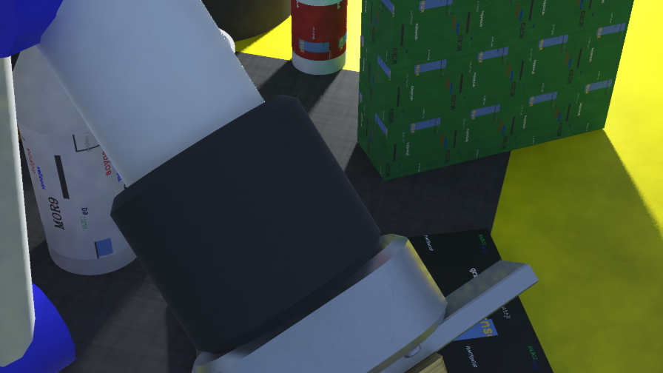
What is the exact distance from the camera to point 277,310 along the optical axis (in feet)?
0.732

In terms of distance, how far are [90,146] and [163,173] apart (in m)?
0.388

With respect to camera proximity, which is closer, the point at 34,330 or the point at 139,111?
the point at 139,111

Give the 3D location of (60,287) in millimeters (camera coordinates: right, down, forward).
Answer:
(-186, 69, 649)

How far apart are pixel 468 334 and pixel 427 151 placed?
0.183 m

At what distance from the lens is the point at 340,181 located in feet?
0.785

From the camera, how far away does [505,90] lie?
0.730 metres

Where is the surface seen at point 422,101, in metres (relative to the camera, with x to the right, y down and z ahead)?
(0.068, -0.063, 0.706)

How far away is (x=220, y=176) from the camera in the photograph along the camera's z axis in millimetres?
221

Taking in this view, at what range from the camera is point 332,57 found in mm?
852

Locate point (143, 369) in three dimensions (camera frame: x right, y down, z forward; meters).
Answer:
(-0.118, 0.115, 0.594)

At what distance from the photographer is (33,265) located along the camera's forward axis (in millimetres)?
665

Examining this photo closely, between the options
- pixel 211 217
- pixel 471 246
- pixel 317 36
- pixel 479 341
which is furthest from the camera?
pixel 317 36

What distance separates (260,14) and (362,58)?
0.684ft

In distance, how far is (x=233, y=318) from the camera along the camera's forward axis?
8.88 inches

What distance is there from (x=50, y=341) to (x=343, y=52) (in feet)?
1.508

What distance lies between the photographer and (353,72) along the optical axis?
0.863 metres

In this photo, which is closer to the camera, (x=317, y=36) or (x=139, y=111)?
(x=139, y=111)

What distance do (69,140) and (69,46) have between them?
369 mm

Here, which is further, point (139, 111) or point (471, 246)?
point (471, 246)

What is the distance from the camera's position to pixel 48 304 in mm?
479

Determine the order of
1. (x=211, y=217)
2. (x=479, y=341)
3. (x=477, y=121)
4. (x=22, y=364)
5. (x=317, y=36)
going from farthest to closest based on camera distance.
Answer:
(x=317, y=36)
(x=477, y=121)
(x=479, y=341)
(x=22, y=364)
(x=211, y=217)

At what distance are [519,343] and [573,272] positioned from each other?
9.5 cm
